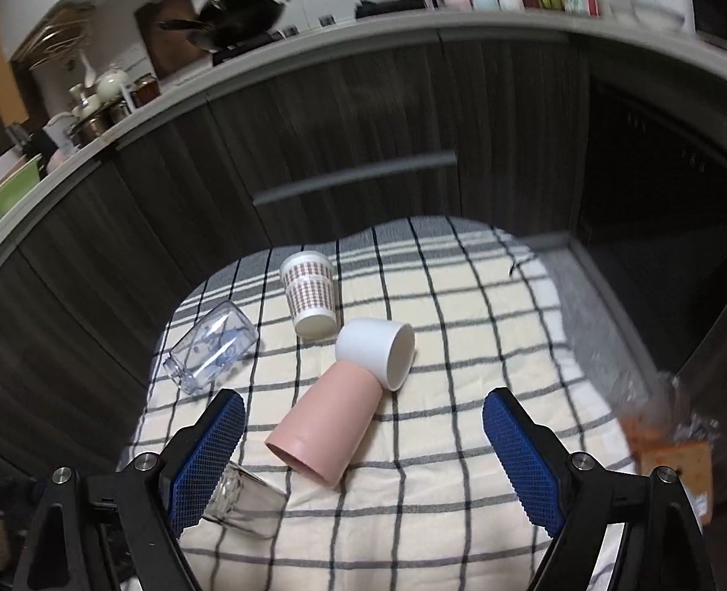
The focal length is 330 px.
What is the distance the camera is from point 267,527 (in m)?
0.249

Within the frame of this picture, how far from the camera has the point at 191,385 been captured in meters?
0.363

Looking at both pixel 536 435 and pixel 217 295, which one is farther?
pixel 217 295

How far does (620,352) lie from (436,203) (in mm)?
706

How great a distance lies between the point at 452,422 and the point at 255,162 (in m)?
0.816

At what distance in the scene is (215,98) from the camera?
0.684 m

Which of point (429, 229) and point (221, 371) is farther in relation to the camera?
point (429, 229)

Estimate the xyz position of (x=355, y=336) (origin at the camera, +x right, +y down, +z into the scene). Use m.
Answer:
(-0.008, 0.040, 0.321)

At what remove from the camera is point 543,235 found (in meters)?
1.008

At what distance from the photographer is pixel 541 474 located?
0.223 ft

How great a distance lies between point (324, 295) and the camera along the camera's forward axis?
0.399 meters

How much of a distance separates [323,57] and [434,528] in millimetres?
876

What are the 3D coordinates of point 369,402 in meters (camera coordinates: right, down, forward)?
(0.005, 0.098, 0.295)

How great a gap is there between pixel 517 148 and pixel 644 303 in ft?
1.786

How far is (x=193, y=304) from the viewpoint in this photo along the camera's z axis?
1.727 feet

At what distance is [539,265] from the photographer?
41.0 centimetres

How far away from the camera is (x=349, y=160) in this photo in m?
0.843

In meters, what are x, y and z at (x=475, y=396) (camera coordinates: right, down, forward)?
(0.113, 0.101, 0.312)

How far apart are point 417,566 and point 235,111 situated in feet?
3.093

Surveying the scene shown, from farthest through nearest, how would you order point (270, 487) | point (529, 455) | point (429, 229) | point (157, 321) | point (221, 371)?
point (157, 321) → point (429, 229) → point (221, 371) → point (270, 487) → point (529, 455)

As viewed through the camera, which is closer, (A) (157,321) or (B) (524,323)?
(B) (524,323)

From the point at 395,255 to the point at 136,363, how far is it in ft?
2.679

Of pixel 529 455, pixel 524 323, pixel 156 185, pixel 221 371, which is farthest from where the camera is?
pixel 156 185
